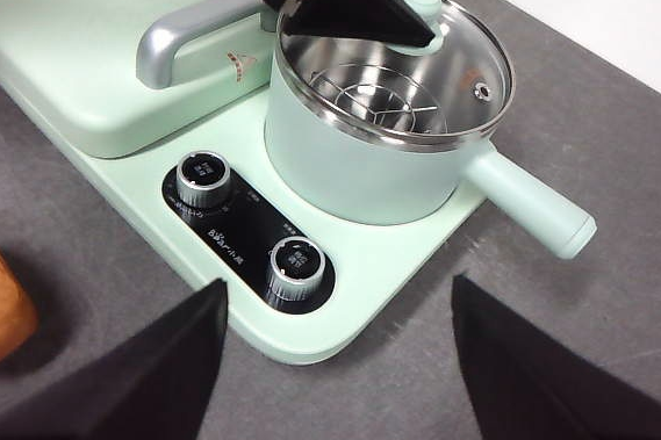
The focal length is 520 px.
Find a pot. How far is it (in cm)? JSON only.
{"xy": [378, 127], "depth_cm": 29.0}
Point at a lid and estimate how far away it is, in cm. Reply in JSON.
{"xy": [378, 74], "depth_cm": 38.7}
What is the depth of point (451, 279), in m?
0.41
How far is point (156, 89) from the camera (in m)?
0.35
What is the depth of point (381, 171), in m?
0.31
